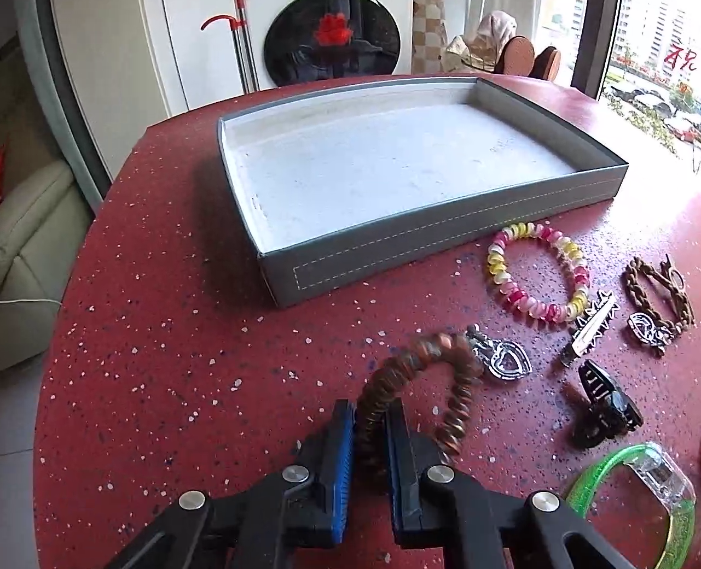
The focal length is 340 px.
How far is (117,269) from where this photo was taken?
20.4cm

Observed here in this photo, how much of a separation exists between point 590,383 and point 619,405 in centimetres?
1.8

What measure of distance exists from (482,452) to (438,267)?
3.83 inches

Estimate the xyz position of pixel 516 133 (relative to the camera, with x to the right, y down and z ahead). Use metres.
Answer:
(0.162, -0.157, 0.286)

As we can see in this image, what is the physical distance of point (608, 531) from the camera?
7.9 centimetres

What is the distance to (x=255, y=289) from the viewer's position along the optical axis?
0.176 metres

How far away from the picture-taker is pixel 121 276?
198 millimetres

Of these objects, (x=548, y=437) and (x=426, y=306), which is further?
(x=426, y=306)

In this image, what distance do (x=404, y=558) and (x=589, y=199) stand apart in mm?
260

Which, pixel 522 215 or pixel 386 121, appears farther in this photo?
pixel 386 121

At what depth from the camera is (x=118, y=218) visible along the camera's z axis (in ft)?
0.814

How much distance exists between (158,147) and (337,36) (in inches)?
38.50

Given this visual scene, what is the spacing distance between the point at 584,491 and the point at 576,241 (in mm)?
161

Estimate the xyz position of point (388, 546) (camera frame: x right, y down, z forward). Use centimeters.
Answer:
(1.2, 9.2, 9.3)

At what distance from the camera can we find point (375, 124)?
296mm

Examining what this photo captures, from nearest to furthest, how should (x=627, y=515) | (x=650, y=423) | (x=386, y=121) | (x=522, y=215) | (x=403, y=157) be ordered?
(x=627, y=515) → (x=650, y=423) → (x=522, y=215) → (x=403, y=157) → (x=386, y=121)

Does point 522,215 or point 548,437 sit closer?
point 548,437

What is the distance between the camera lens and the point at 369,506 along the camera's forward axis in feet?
0.338

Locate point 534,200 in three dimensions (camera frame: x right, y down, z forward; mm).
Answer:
(110, -54, 180)

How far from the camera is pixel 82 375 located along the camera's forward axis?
0.489 feet

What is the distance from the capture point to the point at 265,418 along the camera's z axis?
129mm

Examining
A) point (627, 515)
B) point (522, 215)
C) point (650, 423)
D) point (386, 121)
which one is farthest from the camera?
point (386, 121)
